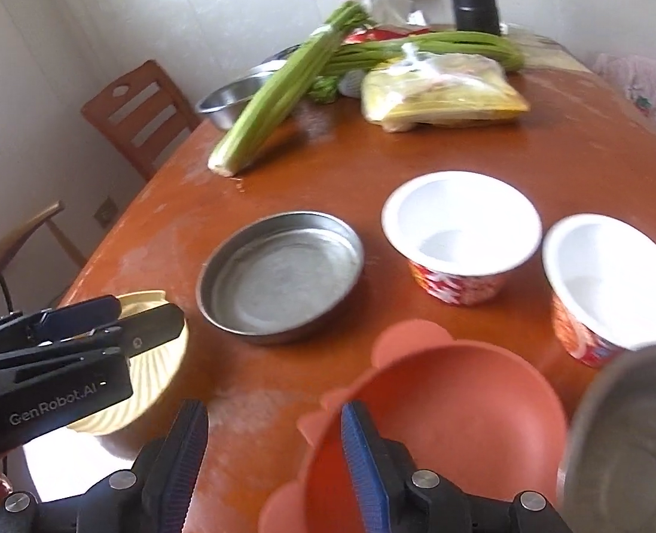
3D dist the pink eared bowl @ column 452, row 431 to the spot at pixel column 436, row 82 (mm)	407
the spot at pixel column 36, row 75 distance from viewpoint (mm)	840
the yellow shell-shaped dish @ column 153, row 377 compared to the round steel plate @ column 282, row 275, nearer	yellow shell-shaped dish
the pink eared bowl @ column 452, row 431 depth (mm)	186
